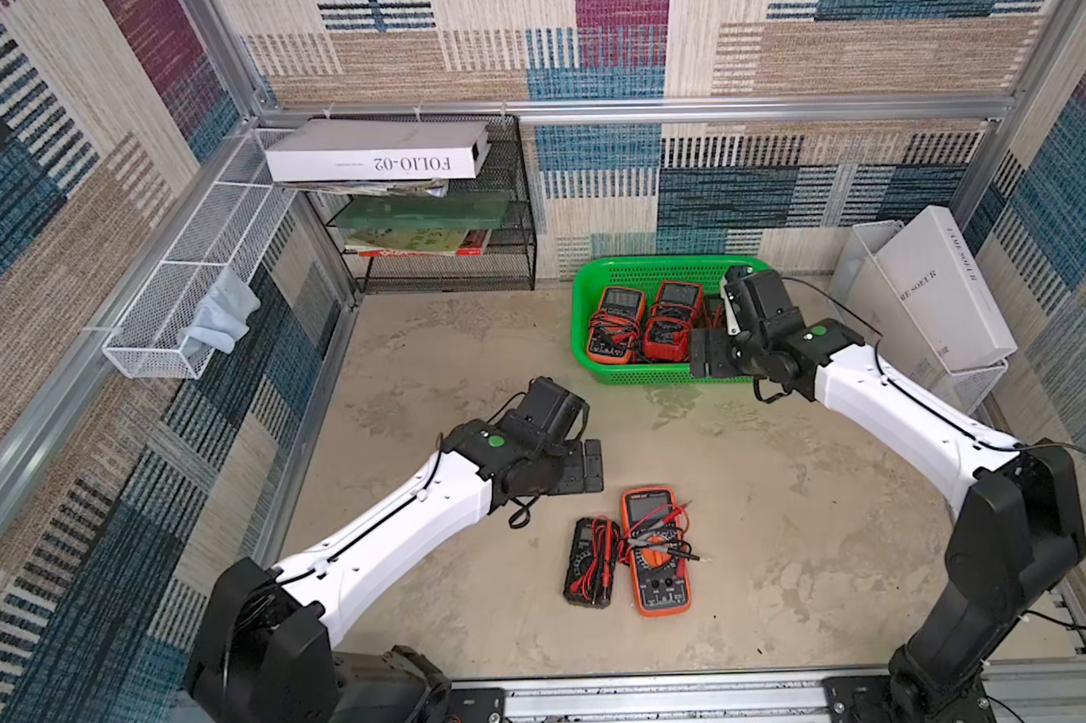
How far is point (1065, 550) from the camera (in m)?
0.486
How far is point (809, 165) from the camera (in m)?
1.073
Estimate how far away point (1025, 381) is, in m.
0.990
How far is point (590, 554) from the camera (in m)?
0.851
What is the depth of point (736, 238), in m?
1.201
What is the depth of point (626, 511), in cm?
87.7
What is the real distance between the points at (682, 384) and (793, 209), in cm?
40.8
